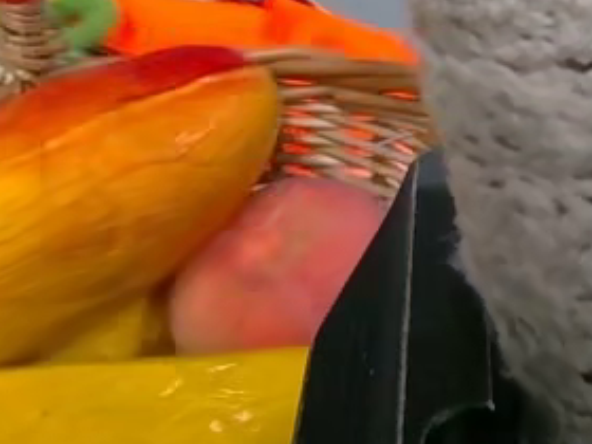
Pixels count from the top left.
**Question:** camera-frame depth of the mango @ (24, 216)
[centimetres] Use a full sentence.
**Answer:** The mango @ (24, 216) has a depth from the camera of 19.0 centimetres.

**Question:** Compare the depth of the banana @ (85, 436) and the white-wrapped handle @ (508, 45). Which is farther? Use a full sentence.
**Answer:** Of the banana @ (85, 436) and the white-wrapped handle @ (508, 45), the camera is farther from the banana.

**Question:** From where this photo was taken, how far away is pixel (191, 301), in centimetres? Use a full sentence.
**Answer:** Along the camera's viewing axis, pixel (191, 301) is 21.3 centimetres out.

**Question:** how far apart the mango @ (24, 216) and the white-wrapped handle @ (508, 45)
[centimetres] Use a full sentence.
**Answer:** Going straight from the mango @ (24, 216) to the white-wrapped handle @ (508, 45) covers 15.4 centimetres.

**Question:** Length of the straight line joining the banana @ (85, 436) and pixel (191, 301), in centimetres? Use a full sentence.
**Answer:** The 3D distance between the banana @ (85, 436) and pixel (191, 301) comes to 4.2 centimetres.

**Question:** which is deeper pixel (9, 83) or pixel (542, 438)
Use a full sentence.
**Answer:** For pixel (9, 83) versus pixel (542, 438), the deeper object is pixel (9, 83).

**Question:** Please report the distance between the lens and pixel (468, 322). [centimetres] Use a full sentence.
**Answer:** Pixel (468, 322) appears at a camera distance of 6.3 centimetres.

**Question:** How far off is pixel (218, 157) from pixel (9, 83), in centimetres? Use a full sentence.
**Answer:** The Euclidean distance from pixel (9, 83) to pixel (218, 157) measures 5.6 centimetres.

